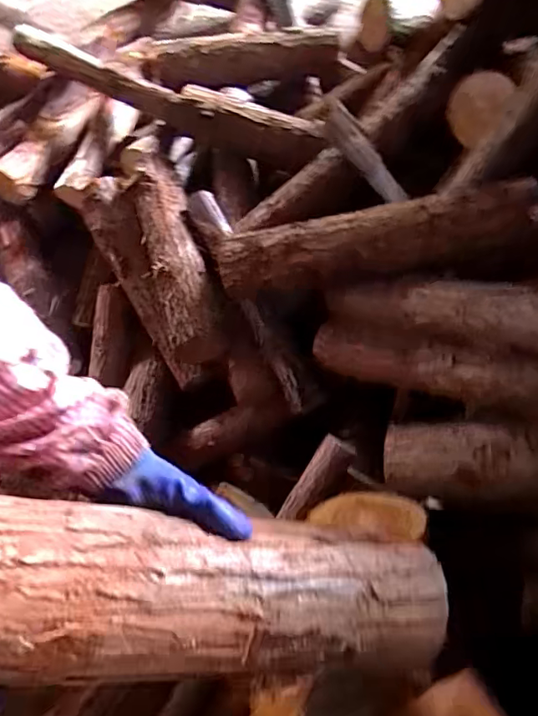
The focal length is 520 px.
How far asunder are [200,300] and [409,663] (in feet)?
2.216

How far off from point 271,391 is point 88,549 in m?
0.640

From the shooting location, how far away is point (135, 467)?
1.415 feet

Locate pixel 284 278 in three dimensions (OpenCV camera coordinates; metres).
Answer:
(0.026, -0.134, 0.866)

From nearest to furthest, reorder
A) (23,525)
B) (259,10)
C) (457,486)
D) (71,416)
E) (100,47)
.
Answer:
(23,525)
(71,416)
(457,486)
(100,47)
(259,10)

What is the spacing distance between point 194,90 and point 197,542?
3.616 ft

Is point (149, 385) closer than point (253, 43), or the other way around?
point (149, 385)

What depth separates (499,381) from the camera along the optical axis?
0.723 meters

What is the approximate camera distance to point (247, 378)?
97.6 cm

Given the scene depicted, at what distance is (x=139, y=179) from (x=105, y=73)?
397 millimetres

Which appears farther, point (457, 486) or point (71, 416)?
point (457, 486)

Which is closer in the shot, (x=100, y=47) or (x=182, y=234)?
(x=182, y=234)

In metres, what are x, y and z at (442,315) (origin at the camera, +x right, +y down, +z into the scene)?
(0.245, -0.061, 0.729)

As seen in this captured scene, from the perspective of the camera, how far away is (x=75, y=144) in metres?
1.273

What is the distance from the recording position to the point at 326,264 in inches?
33.04

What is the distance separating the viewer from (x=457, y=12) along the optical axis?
86.6cm

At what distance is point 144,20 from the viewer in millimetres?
1784

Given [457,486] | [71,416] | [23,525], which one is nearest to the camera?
[23,525]

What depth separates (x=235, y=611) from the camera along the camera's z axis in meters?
0.394

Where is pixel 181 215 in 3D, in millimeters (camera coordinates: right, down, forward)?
(-188, -307, 1108)

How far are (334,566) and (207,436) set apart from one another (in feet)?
2.049

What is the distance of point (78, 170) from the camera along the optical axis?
1.209 m

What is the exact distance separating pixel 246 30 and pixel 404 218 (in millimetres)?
1008
